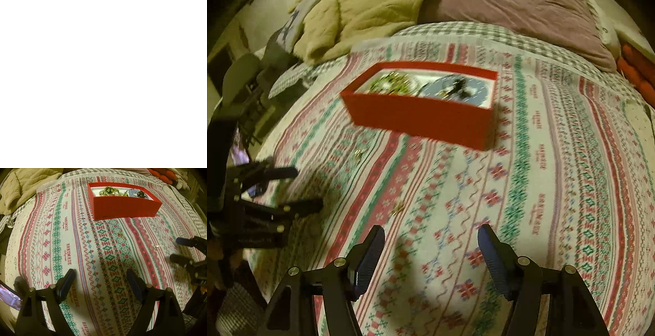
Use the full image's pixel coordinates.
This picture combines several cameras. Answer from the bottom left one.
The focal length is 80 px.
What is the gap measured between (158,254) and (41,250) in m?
0.244

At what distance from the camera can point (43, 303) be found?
0.325 feet

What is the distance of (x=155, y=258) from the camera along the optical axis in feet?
0.429

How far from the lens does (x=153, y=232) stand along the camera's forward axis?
0.517 feet

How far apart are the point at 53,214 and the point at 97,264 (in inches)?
6.78

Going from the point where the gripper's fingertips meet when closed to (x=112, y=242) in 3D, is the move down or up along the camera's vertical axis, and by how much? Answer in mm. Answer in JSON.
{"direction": "up", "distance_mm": 47}

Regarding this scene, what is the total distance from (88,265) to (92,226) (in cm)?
7.7

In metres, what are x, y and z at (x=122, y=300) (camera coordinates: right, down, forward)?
(0.034, 0.076, 0.097)

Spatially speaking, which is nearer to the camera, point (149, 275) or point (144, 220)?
point (149, 275)

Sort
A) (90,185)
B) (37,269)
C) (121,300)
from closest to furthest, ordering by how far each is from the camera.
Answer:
(121,300) < (37,269) < (90,185)

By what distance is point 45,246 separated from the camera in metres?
0.135

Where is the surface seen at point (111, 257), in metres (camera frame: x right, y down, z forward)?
(0.019, 0.012, 0.129)

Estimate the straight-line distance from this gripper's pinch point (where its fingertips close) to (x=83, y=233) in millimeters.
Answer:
75

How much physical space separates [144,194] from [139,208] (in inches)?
2.46

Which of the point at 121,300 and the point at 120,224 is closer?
the point at 121,300

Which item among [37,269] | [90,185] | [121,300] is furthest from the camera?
[90,185]

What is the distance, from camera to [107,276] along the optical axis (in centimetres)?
11.4

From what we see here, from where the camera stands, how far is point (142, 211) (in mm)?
157

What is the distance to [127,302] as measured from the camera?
9.7 centimetres

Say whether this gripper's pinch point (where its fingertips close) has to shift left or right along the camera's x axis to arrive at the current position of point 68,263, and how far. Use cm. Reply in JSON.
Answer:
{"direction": "left", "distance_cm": 5.3}

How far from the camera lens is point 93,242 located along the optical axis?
13.9cm

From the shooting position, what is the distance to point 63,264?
0.407ft

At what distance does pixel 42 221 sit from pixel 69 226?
0.104 metres

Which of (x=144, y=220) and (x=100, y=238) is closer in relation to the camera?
(x=100, y=238)

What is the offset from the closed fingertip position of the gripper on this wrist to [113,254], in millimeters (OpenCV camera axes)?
(22, -27, 1)

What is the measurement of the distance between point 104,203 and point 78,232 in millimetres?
74

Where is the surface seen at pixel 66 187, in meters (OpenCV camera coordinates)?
(-0.147, -0.271, 0.246)
